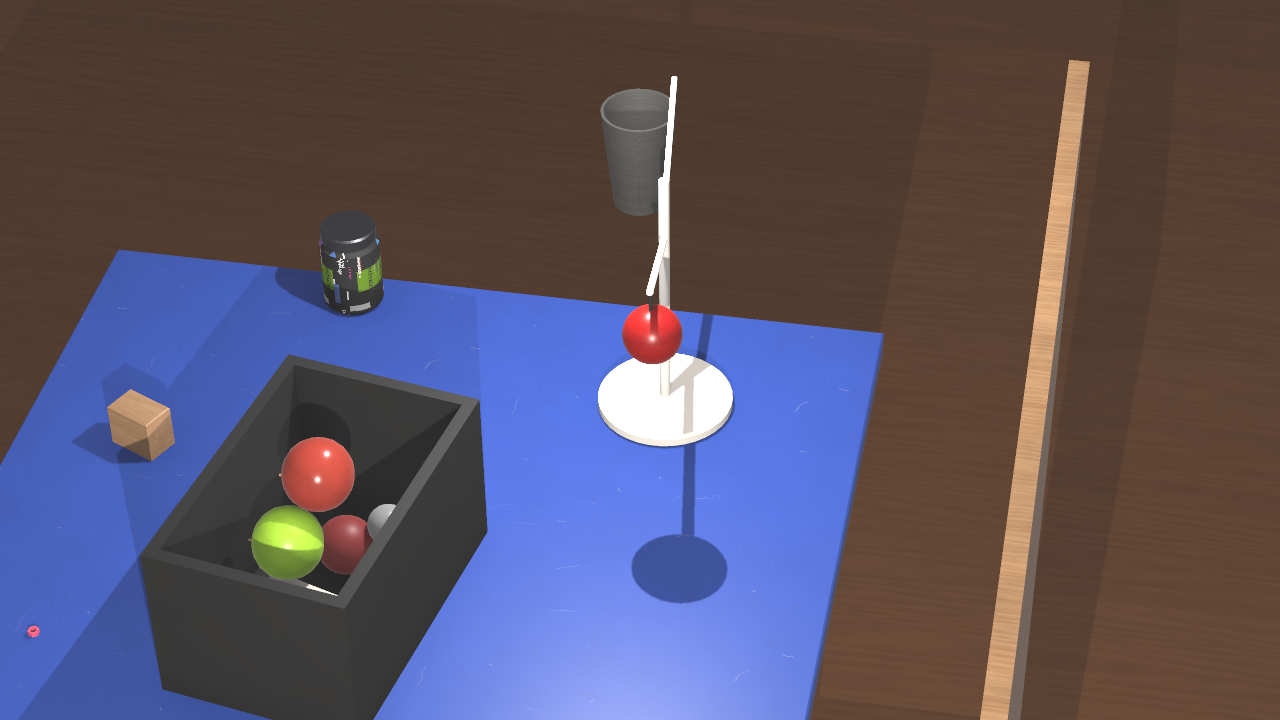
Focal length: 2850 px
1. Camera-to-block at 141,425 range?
2.86 meters.
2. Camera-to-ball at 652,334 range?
2.64 meters.
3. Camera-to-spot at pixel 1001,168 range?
4.85 meters.
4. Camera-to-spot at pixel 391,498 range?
2.80 meters.
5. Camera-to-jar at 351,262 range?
3.02 meters.
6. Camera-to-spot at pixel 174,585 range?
2.54 meters.
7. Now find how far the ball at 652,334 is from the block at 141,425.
0.57 meters.
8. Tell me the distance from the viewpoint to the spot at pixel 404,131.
4.96 meters.
